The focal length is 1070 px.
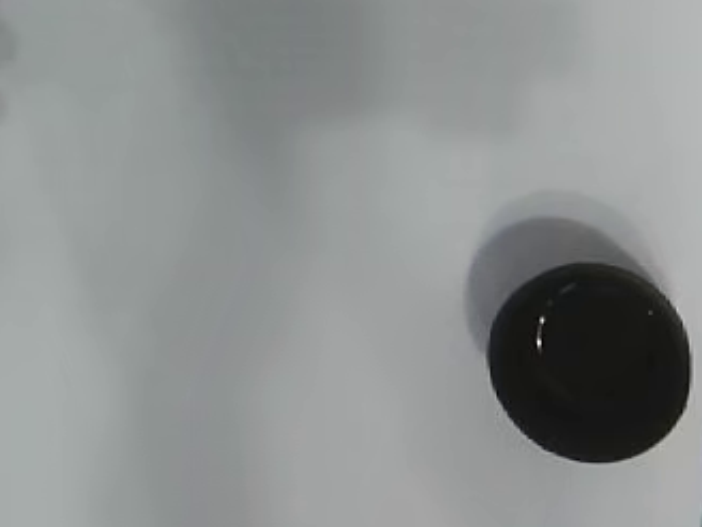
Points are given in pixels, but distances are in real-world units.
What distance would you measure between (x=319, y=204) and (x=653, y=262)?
91 mm

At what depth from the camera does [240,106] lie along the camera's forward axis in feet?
1.00

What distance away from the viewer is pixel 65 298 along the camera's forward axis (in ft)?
1.09

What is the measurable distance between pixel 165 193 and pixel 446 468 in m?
0.11

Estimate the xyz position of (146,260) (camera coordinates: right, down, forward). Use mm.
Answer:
(-62, -1, 322)

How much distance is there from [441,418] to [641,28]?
117 mm

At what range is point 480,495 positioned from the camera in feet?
1.00

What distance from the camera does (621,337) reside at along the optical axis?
0.27m

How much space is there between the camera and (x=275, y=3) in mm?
295

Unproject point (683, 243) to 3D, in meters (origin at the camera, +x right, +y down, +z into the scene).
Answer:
(0.084, -0.005, 0.275)

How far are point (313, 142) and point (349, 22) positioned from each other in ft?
0.11

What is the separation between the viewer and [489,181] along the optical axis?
0.942ft

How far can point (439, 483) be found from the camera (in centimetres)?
30.7

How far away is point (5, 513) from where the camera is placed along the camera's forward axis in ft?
1.16

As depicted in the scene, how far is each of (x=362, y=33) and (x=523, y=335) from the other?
9.1cm

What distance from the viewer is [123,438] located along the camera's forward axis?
336mm

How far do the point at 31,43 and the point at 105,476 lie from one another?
0.449 ft

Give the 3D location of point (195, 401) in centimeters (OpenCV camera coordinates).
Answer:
(-4.7, 4.2, 32.6)
